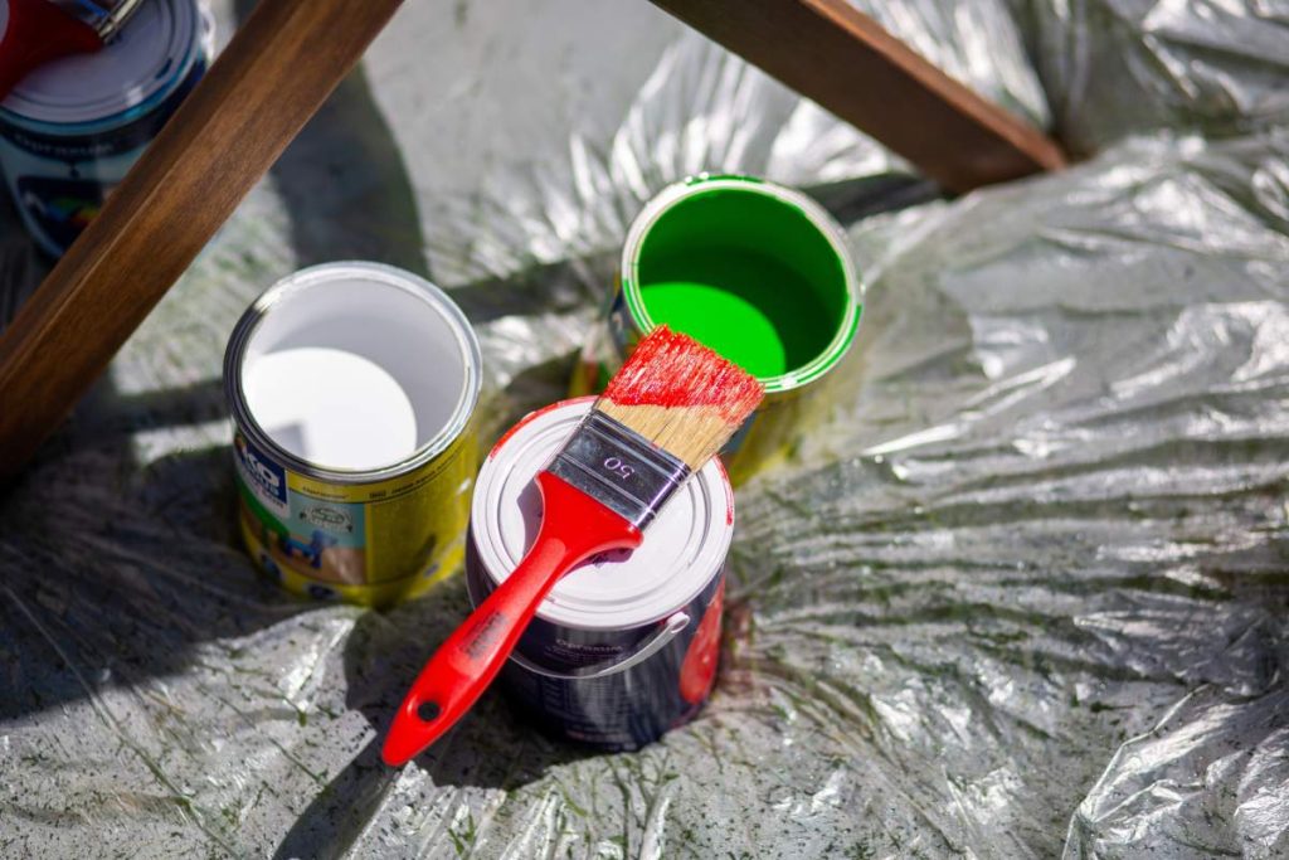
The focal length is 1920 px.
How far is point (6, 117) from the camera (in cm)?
89.8
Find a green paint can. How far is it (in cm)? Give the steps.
Location: (739, 300)
Endpoints: (646, 207), (826, 402)
Span in the image = √((826 − 646)² + (402 − 207)²) = 265 px
Real span ≈ 13.4 cm
Distance = focal length × real span ÷ span in the image = 1920 × 13.4 ÷ 265 = 97.1 cm
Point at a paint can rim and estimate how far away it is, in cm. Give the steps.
Location: (383, 278)
Endpoints: (225, 367), (481, 367)
Span in the image = 481 − 225 = 256 px
Real span ≈ 11.4 cm
Distance = focal length × real span ÷ span in the image = 1920 × 11.4 ÷ 256 = 85.5 cm
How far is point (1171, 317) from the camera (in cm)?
97.7
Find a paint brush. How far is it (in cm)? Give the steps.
Location: (587, 513)
Endpoints: (385, 759), (714, 354)
Span in the image = √((714 − 385)² + (759 − 354)²) = 522 px
Real span ≈ 21.2 cm
Distance = focal length × real span ÷ span in the image = 1920 × 21.2 ÷ 522 = 78.0 cm
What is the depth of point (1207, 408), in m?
0.952
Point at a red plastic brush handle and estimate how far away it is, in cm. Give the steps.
Location: (504, 616)
Endpoints: (385, 761), (597, 503)
Span in the image = √((597 − 385)² + (761 − 503)²) = 334 px
Real span ≈ 12.9 cm
Distance = focal length × real span ÷ span in the image = 1920 × 12.9 ÷ 334 = 74.2 cm
